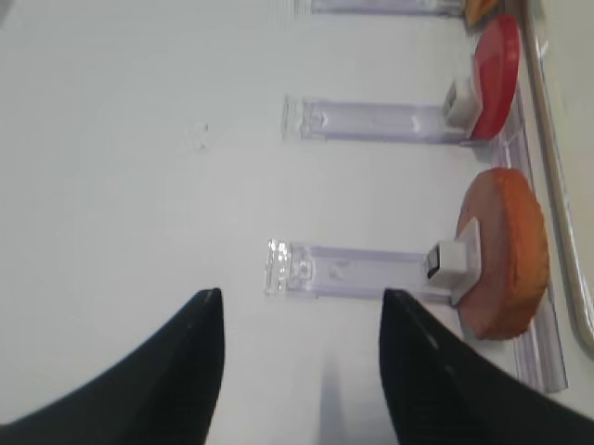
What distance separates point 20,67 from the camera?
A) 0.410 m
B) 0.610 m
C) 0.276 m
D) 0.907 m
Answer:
A
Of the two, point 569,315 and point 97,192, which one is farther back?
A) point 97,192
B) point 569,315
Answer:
A
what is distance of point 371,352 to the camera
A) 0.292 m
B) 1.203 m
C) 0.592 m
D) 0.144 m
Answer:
A
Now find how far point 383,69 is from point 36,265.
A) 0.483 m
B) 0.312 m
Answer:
B
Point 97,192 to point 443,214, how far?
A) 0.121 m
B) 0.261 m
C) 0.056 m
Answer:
B
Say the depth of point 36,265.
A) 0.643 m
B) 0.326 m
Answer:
B
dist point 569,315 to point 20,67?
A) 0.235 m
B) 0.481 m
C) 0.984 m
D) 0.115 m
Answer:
B
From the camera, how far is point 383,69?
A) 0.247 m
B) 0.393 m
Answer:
B
